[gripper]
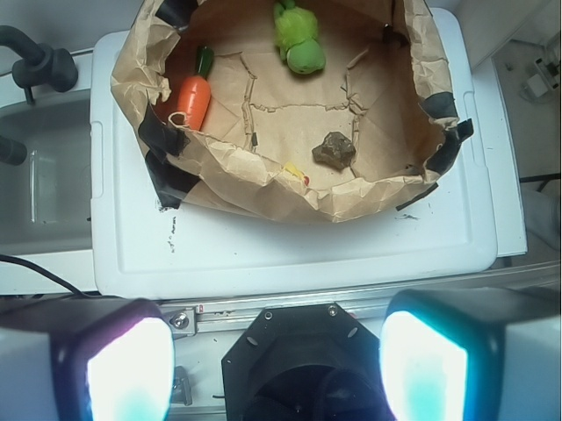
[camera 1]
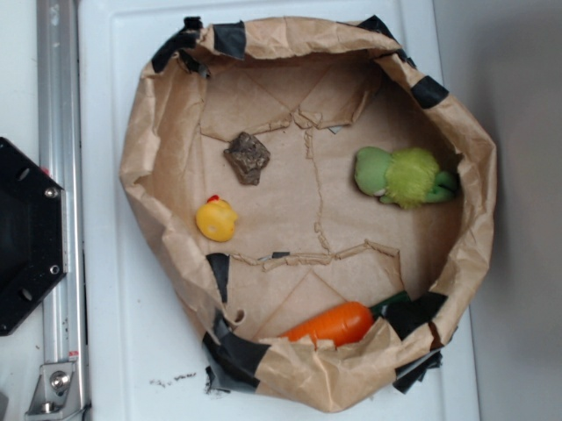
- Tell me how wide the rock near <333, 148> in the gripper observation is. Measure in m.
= 0.035
